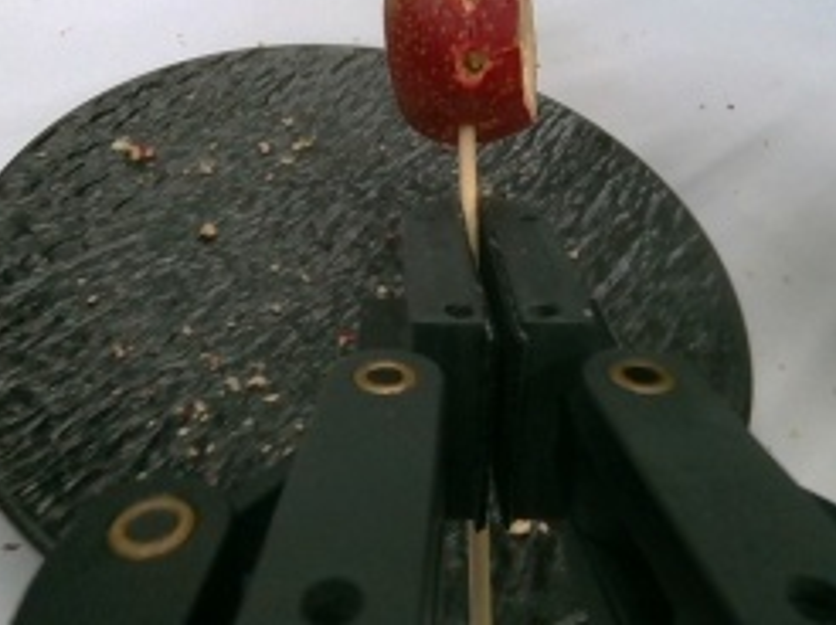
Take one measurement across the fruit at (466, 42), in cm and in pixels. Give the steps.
True size ~ 2.0 cm
Edges: (389, 50), (532, 37)
Size in pixels = sqrt((532 - 389)**2 + (50 - 37)**2) = 144 px
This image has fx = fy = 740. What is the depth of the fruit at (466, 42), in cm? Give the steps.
Depth = focal length * true size / size in pixels = 740 * 2.0 / 144 = 10.3 cm
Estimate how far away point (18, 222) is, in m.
0.195
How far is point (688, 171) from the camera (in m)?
0.289
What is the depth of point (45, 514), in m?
0.139
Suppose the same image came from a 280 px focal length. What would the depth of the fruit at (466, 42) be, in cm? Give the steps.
Depth = focal length * true size / size in pixels = 280 * 2.0 / 144 = 3.9 cm
